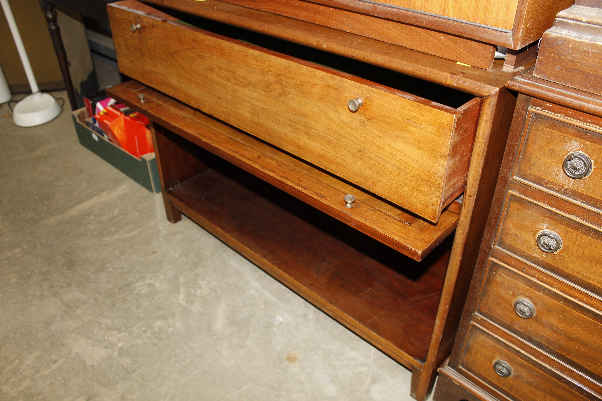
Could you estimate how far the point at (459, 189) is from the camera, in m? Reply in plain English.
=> Estimated at 1.55 metres.
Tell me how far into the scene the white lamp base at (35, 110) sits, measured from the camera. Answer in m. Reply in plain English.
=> 3.07 metres.
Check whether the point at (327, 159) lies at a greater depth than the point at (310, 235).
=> no
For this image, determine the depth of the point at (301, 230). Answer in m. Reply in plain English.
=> Looks like 2.20 metres.
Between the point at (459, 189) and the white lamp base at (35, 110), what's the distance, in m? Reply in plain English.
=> approx 2.22 metres
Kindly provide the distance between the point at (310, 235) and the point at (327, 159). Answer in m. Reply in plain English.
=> 0.58 metres
